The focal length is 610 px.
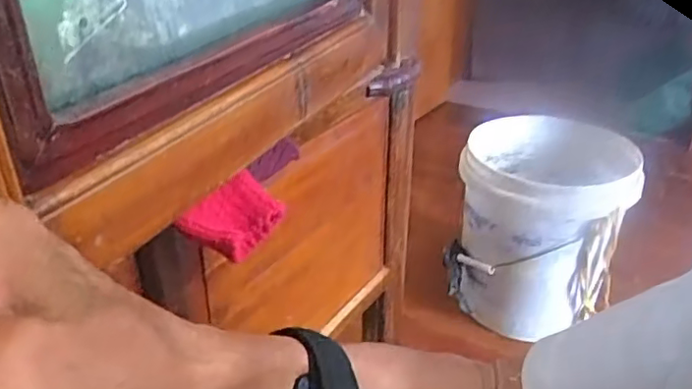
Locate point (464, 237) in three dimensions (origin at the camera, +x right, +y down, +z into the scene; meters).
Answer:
(0.206, 0.074, 1.055)

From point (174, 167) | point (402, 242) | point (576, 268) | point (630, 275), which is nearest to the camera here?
point (174, 167)

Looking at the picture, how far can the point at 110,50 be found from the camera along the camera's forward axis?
291 mm

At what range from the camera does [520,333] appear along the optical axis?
1.049 metres

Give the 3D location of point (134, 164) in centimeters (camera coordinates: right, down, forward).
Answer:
(-9.9, -1.4, 28.4)

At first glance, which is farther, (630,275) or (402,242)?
(630,275)

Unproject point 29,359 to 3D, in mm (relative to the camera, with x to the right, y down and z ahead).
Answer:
(-80, 42, 154)

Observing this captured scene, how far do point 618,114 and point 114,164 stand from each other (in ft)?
5.954

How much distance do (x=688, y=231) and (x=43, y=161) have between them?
67.31 inches

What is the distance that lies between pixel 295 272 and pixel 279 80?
204 millimetres

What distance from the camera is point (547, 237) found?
0.951 m

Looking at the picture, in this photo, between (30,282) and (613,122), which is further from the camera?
(613,122)

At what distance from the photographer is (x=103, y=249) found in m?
0.281

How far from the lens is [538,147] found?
114.6cm

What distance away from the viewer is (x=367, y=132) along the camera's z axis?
22.98 inches

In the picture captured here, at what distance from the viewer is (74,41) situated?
274mm

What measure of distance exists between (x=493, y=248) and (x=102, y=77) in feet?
2.727

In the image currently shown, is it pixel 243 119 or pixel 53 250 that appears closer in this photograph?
pixel 53 250

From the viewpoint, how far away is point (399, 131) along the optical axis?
0.626m

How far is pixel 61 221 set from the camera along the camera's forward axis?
0.253 metres

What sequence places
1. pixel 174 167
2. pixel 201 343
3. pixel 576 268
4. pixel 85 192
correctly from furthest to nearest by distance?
pixel 576 268 → pixel 174 167 → pixel 85 192 → pixel 201 343

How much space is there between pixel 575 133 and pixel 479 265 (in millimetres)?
321

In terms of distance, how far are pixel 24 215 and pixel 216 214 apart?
193 millimetres
